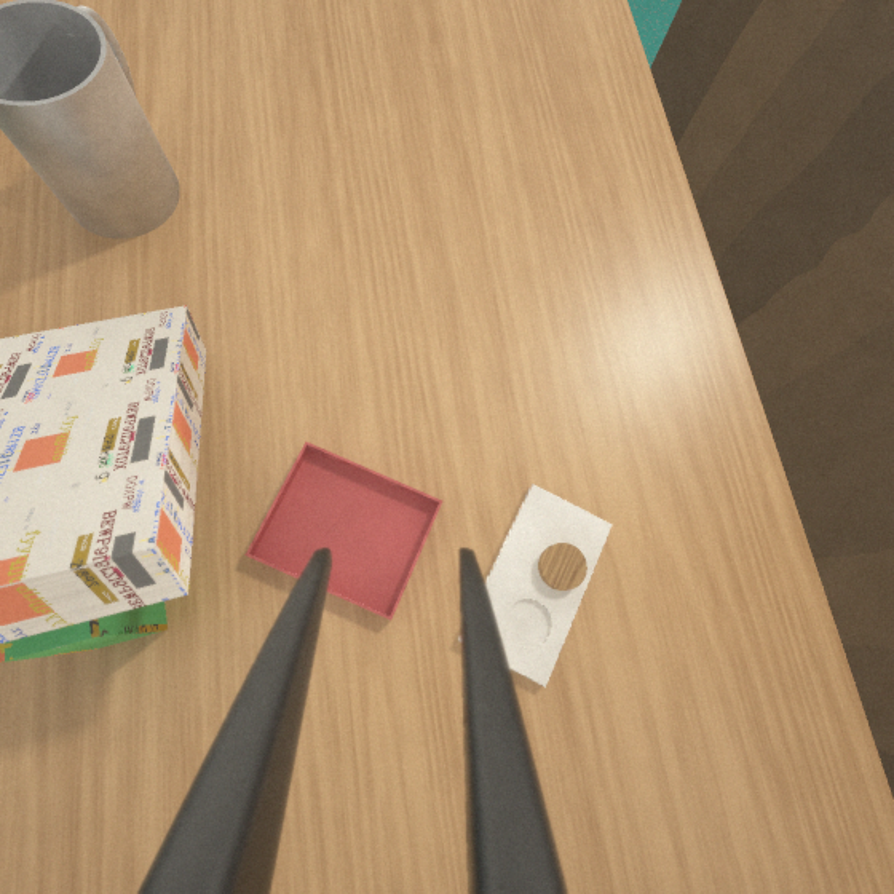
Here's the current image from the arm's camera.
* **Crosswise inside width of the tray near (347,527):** 7.9 centimeters
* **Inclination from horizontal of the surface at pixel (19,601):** 60 deg
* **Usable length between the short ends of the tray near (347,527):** 9.7 centimeters
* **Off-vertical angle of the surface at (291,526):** 90 deg
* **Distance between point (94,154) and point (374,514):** 28.9 centimeters
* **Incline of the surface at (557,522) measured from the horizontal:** 0 deg
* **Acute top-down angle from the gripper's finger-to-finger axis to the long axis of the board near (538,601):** 63 deg
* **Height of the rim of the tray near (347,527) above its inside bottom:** 1.1 centimeters
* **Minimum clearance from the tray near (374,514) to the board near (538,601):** 4.4 centimeters
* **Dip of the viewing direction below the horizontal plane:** 73 deg
